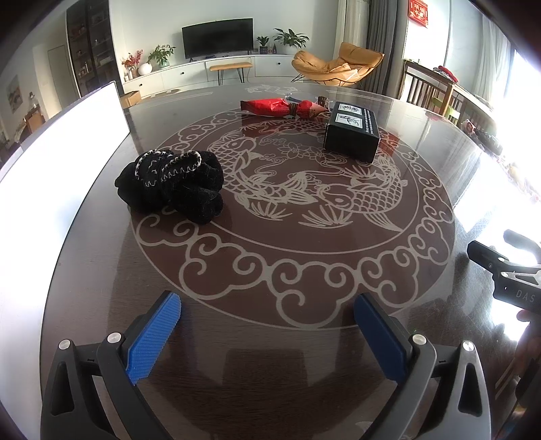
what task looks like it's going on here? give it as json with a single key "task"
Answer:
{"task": "picking up or moving small items on a table"}
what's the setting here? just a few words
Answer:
a patterned tabletop in a living room
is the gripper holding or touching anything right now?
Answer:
no, its blue-padded fingers are open and empty.
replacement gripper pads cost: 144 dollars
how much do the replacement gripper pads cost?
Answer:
the replacement gripper pads cost 144 dollars.
Along the viewing direction, how far away is the round dark table at <270, 355>? Tell me briefly.
Answer:
0.098 m.
